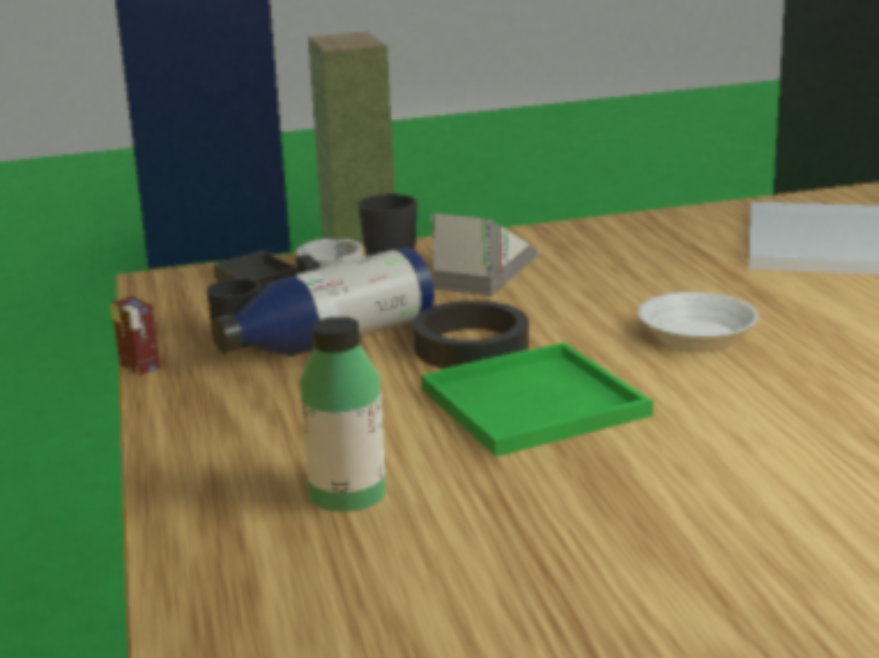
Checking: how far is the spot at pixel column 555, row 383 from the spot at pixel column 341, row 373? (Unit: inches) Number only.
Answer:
10
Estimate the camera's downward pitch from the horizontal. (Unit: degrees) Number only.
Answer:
23
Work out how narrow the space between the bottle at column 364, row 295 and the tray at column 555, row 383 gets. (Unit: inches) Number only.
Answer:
4
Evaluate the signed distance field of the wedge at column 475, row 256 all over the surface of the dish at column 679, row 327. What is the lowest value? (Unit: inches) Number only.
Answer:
6
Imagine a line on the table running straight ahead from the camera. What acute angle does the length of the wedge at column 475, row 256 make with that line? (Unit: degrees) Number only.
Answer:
26
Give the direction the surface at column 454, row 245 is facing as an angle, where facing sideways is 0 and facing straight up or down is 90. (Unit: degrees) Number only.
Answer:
0
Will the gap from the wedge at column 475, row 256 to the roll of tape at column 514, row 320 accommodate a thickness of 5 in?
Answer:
no
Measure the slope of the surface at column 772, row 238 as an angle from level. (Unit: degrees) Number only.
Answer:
0
